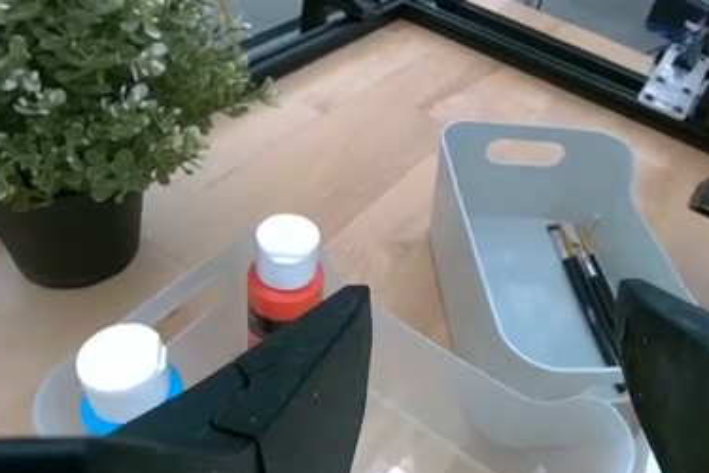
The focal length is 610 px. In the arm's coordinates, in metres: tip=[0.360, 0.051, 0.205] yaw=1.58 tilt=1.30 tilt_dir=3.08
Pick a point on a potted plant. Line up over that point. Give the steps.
Potted plant: at (36, 72)
Where the gripper would land: below the image
Gap right in the image ≈ -0.147 m
Gap up in the image ≈ 0.125 m
Image right, in the arm's axes = (cos(yaw), sin(yaw)) = (cos(1.58), sin(1.58)) = (-0.009, 1.000)
Image up, in the arm's axes = (-sin(yaw), cos(yaw)) = (-1.000, -0.009)
Move = gap right × image right + gap up × image up = -0.147 × (-0.009, 1.000) + 0.125 × (-1.000, -0.009) = (-0.124, -0.148) m
Goal = tip + move = (0.360, 0.051) + (-0.124, -0.148) = (0.236, -0.097) m
Distance to move = √((-0.124)² + (-0.148)²) = 0.193 m
Already lined up (within 0.02 m)? 0.193 ≥ 0.02, so no
